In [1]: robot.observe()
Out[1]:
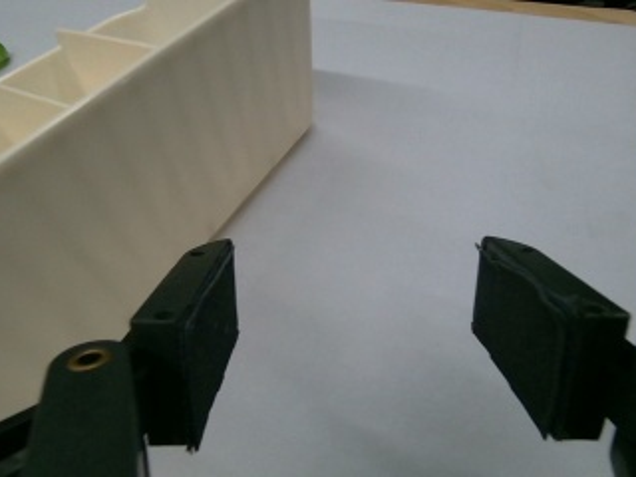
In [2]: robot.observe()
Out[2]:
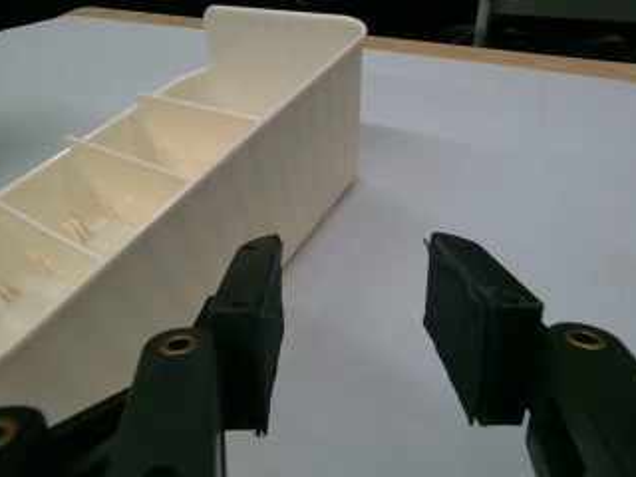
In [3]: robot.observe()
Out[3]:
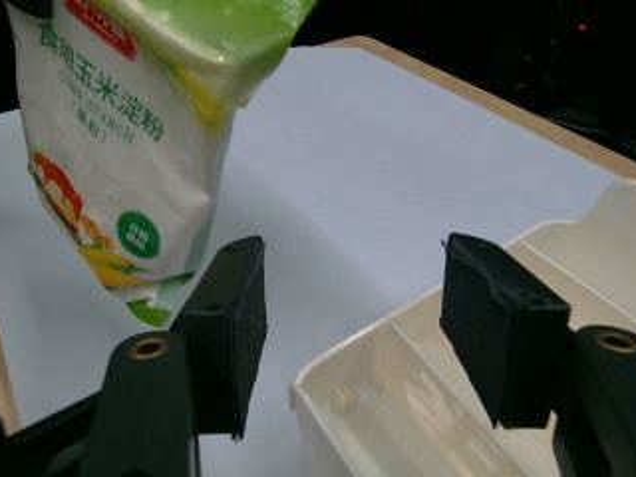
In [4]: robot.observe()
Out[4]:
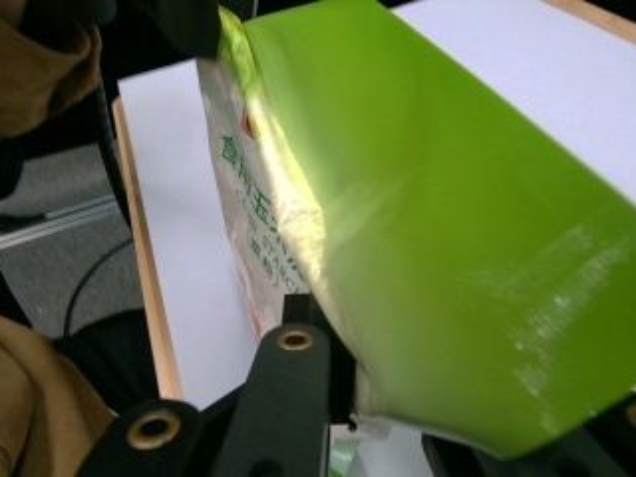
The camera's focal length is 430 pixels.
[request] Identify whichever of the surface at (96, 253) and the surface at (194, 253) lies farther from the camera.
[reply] surface at (96, 253)
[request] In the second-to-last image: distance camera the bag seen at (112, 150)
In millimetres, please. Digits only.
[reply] 179
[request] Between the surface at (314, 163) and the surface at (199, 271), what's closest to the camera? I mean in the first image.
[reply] surface at (199, 271)
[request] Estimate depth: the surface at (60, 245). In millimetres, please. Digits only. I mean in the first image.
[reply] 125
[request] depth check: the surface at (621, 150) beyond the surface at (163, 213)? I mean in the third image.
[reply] Yes
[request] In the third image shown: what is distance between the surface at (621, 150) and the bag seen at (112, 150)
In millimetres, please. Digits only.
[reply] 2009
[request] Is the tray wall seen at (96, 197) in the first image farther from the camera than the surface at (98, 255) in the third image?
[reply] No
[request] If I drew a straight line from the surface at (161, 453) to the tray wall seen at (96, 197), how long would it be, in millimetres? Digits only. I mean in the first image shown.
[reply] 87
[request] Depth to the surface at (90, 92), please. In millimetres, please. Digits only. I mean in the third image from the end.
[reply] 418
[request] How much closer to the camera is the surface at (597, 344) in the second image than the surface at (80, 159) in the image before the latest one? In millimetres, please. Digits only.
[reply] 127
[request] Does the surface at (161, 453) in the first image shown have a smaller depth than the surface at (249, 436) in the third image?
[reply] Yes
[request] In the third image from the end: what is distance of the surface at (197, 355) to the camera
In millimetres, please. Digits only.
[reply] 65
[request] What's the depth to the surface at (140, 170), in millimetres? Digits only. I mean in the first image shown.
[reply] 143
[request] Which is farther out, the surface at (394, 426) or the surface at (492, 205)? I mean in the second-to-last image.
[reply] surface at (492, 205)
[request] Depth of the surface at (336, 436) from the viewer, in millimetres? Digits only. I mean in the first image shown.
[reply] 144
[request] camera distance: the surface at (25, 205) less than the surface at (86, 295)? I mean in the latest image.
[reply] No
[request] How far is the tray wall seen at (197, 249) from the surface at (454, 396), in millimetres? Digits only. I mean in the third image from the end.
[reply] 120
